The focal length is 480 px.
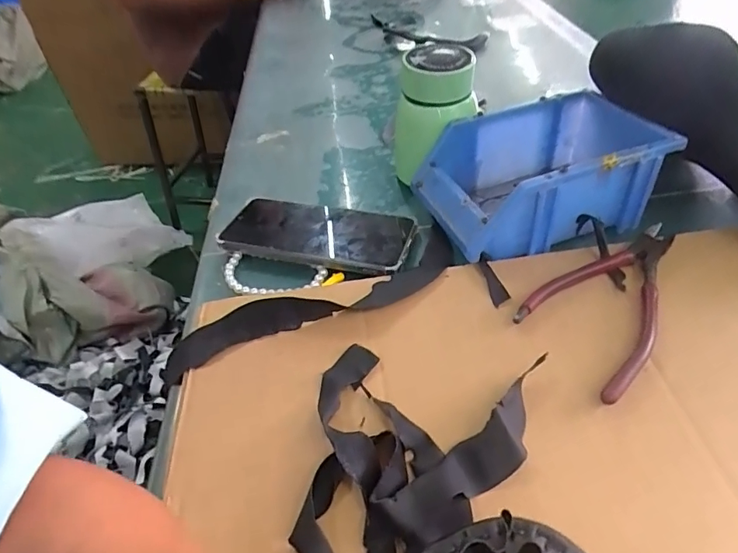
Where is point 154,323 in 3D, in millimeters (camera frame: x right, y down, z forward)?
(-562, 123, 1249)

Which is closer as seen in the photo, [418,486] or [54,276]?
[418,486]

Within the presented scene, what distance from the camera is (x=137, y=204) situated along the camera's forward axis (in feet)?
5.937

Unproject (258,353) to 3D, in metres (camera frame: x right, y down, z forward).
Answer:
(-0.076, 0.053, 0.329)

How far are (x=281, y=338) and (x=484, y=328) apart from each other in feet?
0.460

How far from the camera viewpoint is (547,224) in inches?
14.46

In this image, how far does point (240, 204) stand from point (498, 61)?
0.557 m

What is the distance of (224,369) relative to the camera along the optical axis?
32.5 centimetres

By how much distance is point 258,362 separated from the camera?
32.5cm

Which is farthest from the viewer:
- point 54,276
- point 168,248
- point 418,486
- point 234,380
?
point 168,248

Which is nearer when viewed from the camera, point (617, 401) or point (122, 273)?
point (617, 401)

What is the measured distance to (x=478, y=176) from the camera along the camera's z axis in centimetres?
45.6

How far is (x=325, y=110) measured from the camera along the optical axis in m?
0.638

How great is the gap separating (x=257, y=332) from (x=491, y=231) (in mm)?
186

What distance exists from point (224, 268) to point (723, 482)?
1.177 ft

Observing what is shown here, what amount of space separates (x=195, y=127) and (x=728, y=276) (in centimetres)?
187.1

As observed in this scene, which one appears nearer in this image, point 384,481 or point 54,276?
point 384,481

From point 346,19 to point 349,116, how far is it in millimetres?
503

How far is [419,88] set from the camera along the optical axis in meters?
0.428

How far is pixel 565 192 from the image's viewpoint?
0.351 metres

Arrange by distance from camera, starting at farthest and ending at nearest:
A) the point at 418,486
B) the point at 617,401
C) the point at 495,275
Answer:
the point at 495,275 → the point at 617,401 → the point at 418,486

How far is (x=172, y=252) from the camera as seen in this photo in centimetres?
161.1

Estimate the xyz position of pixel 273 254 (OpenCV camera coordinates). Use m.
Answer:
(-0.082, -0.019, 0.407)
